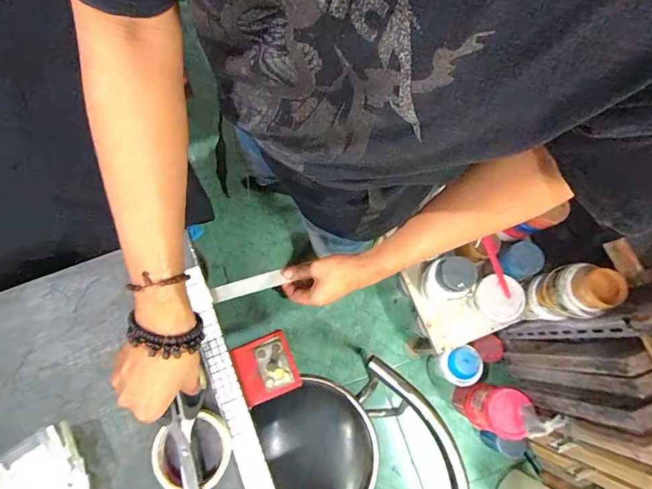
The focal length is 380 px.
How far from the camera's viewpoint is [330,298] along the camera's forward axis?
1.797 feet

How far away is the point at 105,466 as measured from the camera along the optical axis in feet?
1.466

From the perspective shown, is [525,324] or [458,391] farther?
[458,391]

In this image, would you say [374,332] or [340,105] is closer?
[340,105]

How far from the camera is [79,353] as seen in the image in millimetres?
474

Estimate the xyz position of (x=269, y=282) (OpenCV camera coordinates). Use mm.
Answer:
(-87, 58, 572)

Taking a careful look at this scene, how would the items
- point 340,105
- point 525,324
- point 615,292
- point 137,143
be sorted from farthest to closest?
1. point 525,324
2. point 615,292
3. point 137,143
4. point 340,105

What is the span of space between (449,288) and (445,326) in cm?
16.2

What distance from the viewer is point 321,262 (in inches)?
21.25

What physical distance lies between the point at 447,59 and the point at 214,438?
1.589ft

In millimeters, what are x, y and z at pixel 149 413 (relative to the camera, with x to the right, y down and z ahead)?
(-177, 169, 366)

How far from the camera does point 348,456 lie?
0.882 meters

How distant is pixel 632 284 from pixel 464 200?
84.0 cm

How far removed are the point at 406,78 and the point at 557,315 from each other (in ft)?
3.504

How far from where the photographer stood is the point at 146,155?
309 millimetres

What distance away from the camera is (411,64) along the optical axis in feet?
0.657

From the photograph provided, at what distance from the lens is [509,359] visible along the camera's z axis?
4.312 feet

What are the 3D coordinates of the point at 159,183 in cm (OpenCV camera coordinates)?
(-14.6, -5.3, 32.0)

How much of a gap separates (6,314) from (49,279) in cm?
7.4

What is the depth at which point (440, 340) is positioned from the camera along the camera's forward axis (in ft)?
3.842

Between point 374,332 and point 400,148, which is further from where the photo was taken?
point 374,332

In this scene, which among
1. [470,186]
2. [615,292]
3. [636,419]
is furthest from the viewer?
[615,292]

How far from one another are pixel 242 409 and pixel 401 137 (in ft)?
1.265
